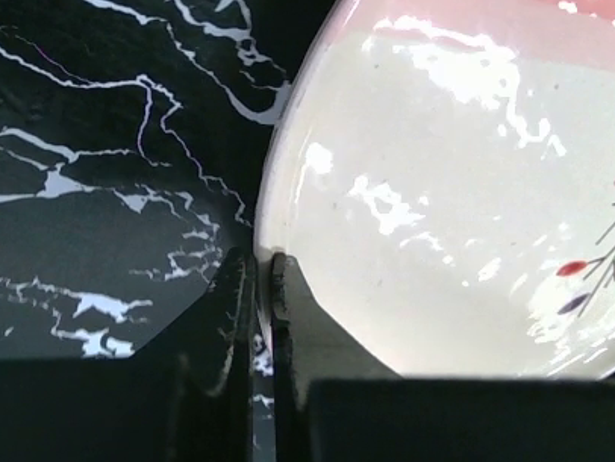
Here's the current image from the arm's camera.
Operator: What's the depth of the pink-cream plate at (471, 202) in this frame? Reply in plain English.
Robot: Somewhere near 18.8 centimeters.
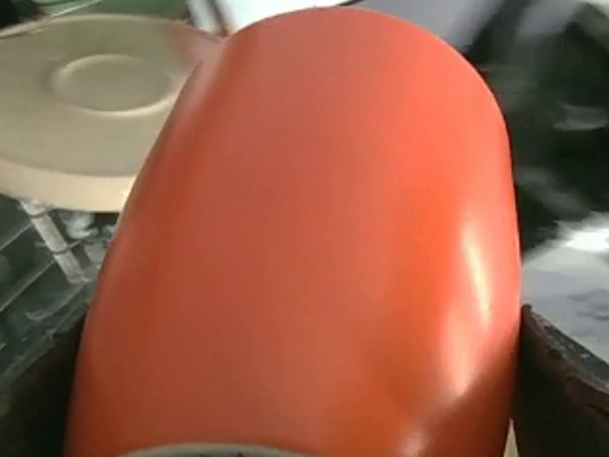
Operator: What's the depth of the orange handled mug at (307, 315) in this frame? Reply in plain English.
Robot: Somewhere near 10.0 centimeters.
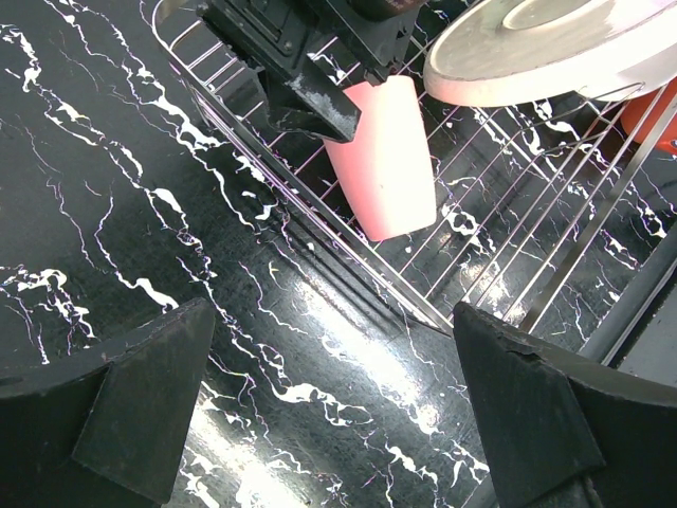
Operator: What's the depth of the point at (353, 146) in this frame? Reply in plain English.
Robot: Somewhere near 27.7 centimeters.
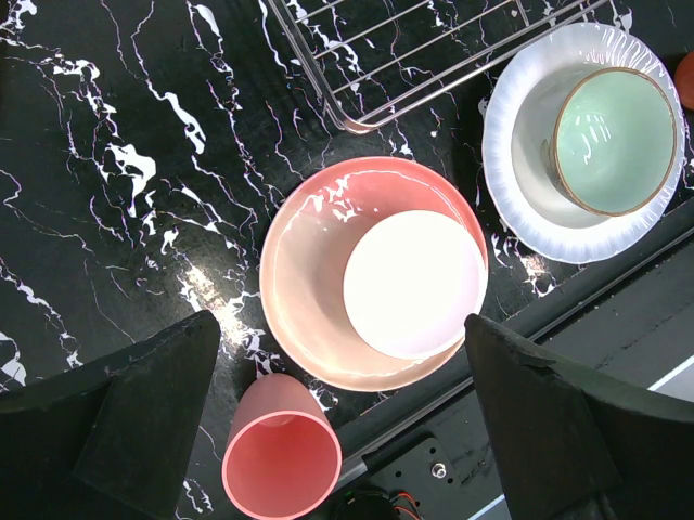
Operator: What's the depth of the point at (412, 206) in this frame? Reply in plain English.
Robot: Somewhere near 37.7 centimeters.
